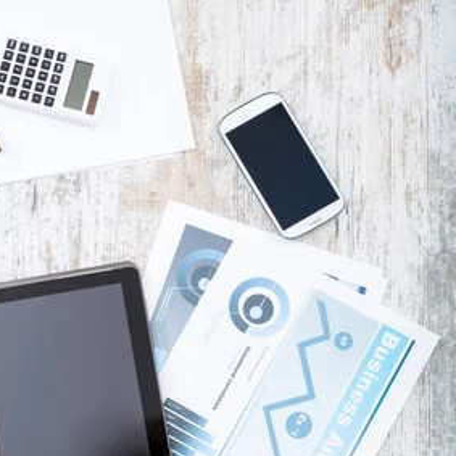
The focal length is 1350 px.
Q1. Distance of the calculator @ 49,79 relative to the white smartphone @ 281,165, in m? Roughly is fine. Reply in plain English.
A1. Taking depth into account, the white smartphone @ 281,165 and the calculator @ 49,79 are 0.2 m apart.

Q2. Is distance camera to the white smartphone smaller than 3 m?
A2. Yes

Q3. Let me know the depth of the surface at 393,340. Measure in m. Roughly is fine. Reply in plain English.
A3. In this image, the depth of the surface at 393,340 is roughly 1.2 m.

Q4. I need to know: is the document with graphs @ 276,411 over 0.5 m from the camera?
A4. Yes

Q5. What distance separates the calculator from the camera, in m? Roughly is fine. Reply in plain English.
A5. From where the picture was taken, the calculator is about 1.2 m away.

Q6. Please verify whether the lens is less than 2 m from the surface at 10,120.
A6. Yes

